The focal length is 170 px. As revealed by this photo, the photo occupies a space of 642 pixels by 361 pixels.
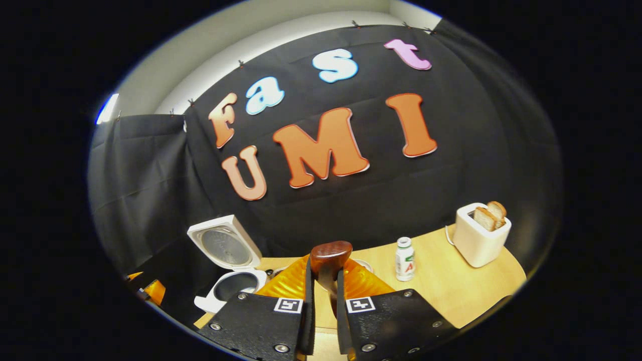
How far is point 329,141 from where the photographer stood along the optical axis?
2.060 feet

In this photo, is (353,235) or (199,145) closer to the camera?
(353,235)

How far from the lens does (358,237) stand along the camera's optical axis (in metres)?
0.709

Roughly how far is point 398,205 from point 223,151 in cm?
95.8

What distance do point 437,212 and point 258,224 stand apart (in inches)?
37.01

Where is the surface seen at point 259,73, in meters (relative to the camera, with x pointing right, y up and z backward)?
(-0.342, 0.664, -0.610)

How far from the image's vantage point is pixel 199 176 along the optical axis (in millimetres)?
893

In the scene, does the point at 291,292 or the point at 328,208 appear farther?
the point at 328,208

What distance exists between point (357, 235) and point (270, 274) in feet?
1.546

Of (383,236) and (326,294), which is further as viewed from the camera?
(383,236)

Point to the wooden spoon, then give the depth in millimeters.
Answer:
(329, 256), 104 millimeters

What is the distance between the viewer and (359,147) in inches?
23.94

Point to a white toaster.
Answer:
(481,235)

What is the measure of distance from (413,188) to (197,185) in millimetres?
1256

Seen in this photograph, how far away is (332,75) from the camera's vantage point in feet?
1.797

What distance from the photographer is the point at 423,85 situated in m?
0.460

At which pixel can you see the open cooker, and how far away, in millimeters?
(229, 277), 436 millimeters

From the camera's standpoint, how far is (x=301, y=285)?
87 mm

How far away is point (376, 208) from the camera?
0.653m

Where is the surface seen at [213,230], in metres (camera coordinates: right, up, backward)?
(-0.344, -0.166, -0.399)

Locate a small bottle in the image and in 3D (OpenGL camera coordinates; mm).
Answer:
[404,258], at (216, -225, -345)
